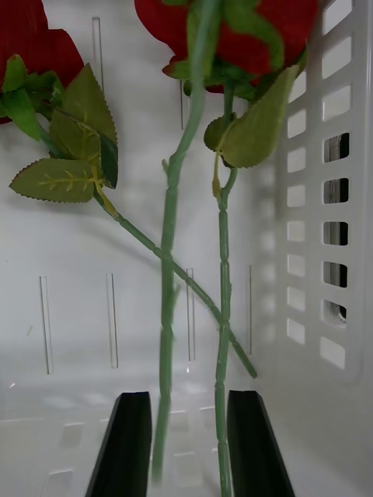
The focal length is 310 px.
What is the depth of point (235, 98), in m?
0.220
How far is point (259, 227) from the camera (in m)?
0.239
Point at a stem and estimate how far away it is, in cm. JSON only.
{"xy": [225, 289], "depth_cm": 24.0}
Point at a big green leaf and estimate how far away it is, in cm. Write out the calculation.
Location: (54, 180)
Opposite edges: (15, 177), (93, 183)
Apparent span = sqrt((93 - 15)**2 + (183 - 177)**2) = 78 px
Real span ~ 4.6 cm
Depth = focal length * real span / apparent span = 310 * 4.6 / 78 = 18.3 cm
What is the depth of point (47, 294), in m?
0.220
